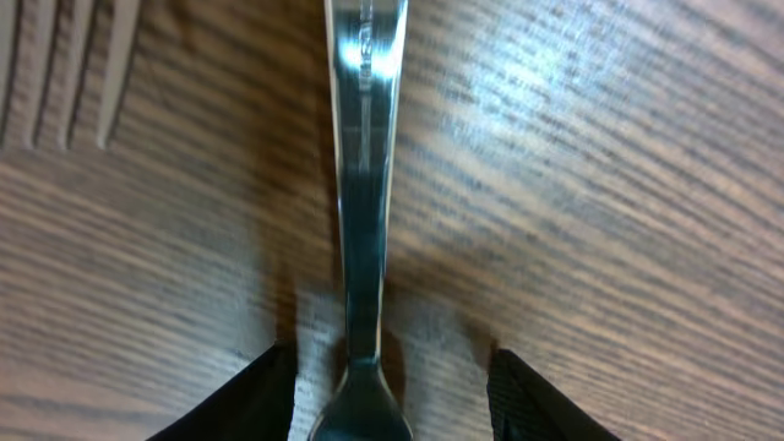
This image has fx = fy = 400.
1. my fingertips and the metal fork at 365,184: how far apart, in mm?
45 mm
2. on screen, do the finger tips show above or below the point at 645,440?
above
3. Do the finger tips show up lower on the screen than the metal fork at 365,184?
yes
